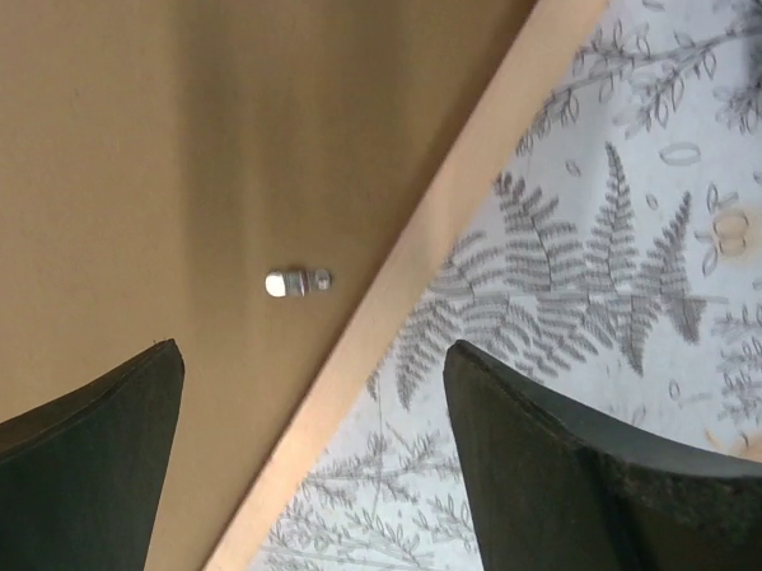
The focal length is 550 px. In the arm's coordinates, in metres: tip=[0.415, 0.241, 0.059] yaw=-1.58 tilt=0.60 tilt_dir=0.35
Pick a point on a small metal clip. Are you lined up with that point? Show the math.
Small metal clip: pixel (298, 280)
Where the gripper would land, going straight down: (344, 296)
Offset right in the image ~ -0.017 m
Offset up in the image ~ 0.004 m
Image right, in the arm's axes = (cos(yaw), sin(yaw)) = (cos(-1.58), sin(-1.58)) = (-0.009, -1.000)
Image up, in the arm's axes = (-sin(yaw), cos(yaw)) = (1.000, -0.009)
Move = offset right * image right + offset up * image up = -0.017 * (-0.009, -1.000) + 0.004 * (1.000, -0.009) = (0.004, 0.017) m
Target = tip + move = (0.415, 0.241) + (0.004, 0.017) = (0.419, 0.258) m
Distance to move = sqrt(0.004**2 + 0.017**2) = 0.017 m
Lined up (within 0.02 m)? 0.017 < 0.02, so yes
